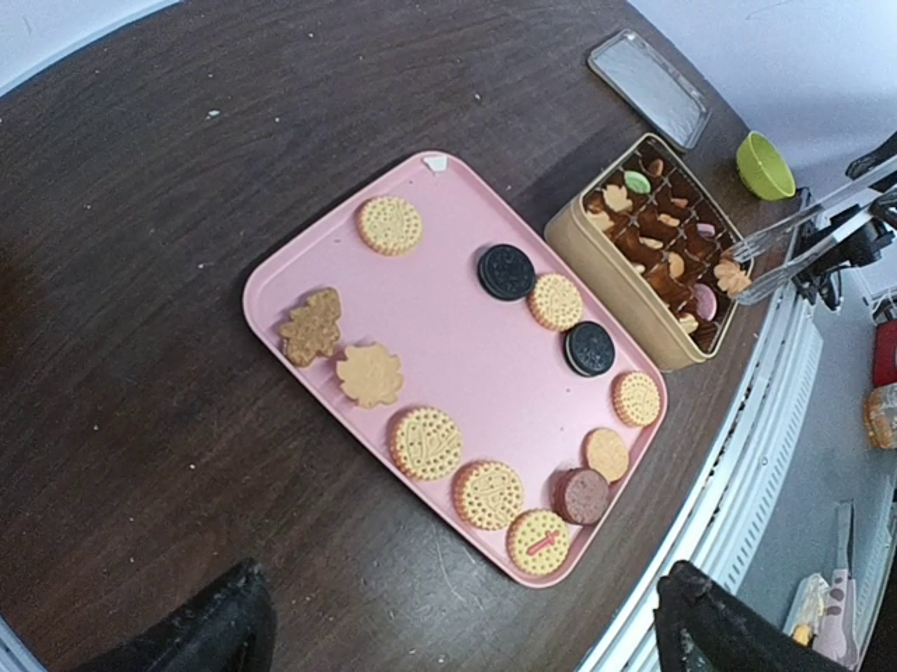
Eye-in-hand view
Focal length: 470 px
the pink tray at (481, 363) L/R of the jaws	Right.
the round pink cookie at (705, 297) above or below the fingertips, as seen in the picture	Above.
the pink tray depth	14 inches.
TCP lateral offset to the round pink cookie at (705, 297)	Right 9 inches.
